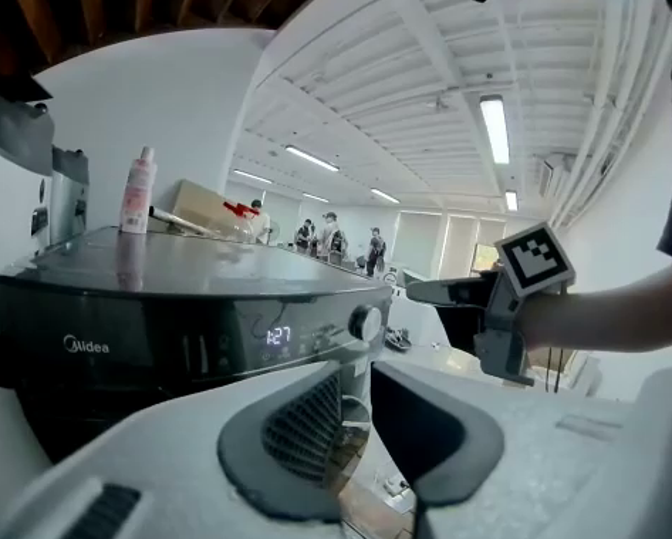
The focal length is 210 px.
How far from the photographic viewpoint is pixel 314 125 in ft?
9.932

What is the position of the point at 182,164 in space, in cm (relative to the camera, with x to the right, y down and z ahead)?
(-106.2, -69.5, 122.0)

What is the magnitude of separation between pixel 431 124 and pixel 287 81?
1886 millimetres

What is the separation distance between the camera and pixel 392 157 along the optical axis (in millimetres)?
3570

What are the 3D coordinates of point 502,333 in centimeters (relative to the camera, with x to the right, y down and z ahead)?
(16.8, 6.9, 17.9)

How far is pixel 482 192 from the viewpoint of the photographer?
397.8 centimetres

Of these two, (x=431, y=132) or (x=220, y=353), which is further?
(x=431, y=132)

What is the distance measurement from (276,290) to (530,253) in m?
0.291

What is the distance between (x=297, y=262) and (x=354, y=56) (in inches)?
85.90

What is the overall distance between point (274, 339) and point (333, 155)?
461.5 cm

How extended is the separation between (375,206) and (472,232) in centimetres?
258.1

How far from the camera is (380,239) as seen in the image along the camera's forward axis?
5.260m

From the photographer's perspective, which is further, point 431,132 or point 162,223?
point 431,132

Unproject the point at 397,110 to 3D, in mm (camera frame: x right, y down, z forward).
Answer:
(728, -1988, 2204)

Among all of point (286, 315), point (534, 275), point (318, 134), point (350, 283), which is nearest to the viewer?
point (534, 275)

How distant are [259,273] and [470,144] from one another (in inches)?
133.37

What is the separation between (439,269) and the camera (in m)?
4.848

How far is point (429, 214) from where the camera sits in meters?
4.965

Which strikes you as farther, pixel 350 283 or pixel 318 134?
pixel 318 134

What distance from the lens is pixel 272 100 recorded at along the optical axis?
2.438m

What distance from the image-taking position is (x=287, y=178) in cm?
539.3

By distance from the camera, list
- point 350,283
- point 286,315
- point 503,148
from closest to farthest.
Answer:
point 286,315 < point 350,283 < point 503,148

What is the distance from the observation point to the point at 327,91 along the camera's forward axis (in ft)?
6.974
